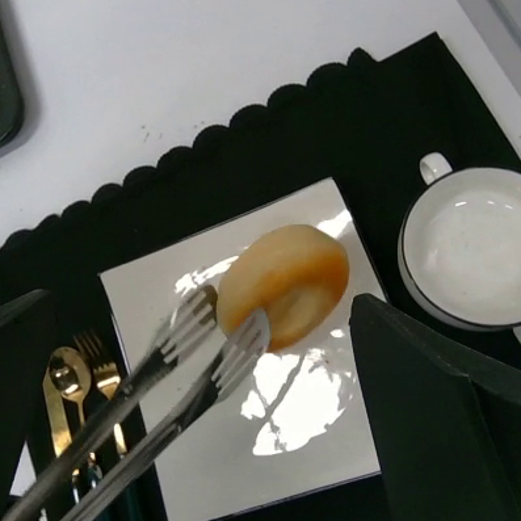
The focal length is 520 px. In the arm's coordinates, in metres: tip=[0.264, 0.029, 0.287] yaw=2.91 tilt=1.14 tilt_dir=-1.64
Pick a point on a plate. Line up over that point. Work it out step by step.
Plate: at (289, 436)
Where the gripper would land: (327, 341)
Offset right in the image ≈ -0.030 m
Offset up in the image ≈ -0.069 m
Image right, in the arm's axes = (cos(yaw), sin(yaw)) = (cos(2.91), sin(2.91)) = (-0.973, 0.230)
Image up, in the arm's axes = (-sin(yaw), cos(yaw)) = (-0.230, -0.973)
Move = offset right × image right + offset up × image up = -0.030 × (-0.973, 0.230) + (-0.069) × (-0.230, -0.973) = (0.045, 0.060) m
Goal = tip + move = (0.264, 0.029) + (0.045, 0.060) = (0.309, 0.089) m
Distance to move = √(0.045² + 0.060²) = 0.075 m
Lined up to begin with (within 0.02 m)? 0.075 ≥ 0.02, so no
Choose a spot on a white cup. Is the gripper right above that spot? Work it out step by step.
White cup: at (490, 242)
Where the gripper would land: (327, 341)
Offset right in the image ≈ 0.117 m
Offset up in the image ≈ 0.066 m
Image right, in the arm's axes = (cos(yaw), sin(yaw)) = (cos(2.91), sin(2.91)) = (-0.973, 0.230)
Image up, in the arm's axes = (-sin(yaw), cos(yaw)) = (-0.230, -0.973)
Move = offset right × image right + offset up × image up = 0.117 × (-0.973, 0.230) + 0.066 × (-0.230, -0.973) = (-0.129, -0.037) m
Goal = tip + move = (0.264, 0.029) + (-0.129, -0.037) = (0.135, -0.008) m
Distance to move = √((-0.129)² + (-0.037)²) = 0.134 m
Lined up (within 0.02 m)? 0.134 ≥ 0.02, so no
